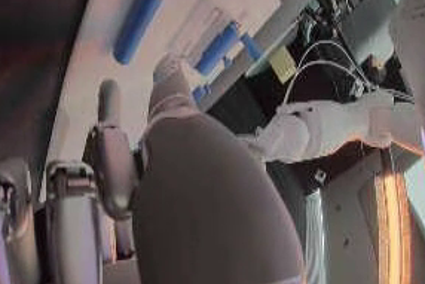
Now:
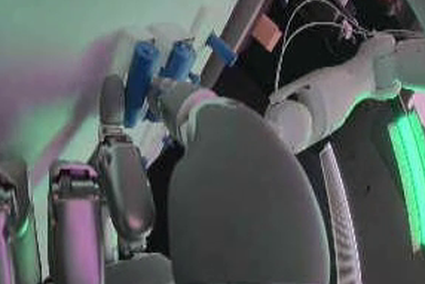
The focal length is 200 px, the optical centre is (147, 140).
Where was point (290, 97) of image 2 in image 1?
[294, 113]
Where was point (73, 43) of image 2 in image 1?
out of view
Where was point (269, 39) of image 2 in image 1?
[284, 71]
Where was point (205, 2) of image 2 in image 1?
[250, 5]
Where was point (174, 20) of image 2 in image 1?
[230, 7]
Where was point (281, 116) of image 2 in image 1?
[284, 126]
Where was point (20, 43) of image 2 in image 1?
out of view
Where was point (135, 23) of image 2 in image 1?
out of view
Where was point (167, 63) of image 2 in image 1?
[222, 31]
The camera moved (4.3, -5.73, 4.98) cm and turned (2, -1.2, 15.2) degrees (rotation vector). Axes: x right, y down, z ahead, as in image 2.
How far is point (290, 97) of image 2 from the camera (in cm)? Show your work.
Match in image 1: (294, 113)
Lens distortion: too large to triangulate
Depth by eye: about 34.4 cm
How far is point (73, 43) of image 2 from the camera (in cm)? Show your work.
Match in image 1: out of view, so can't triangulate
Depth by eye: about 8.9 cm
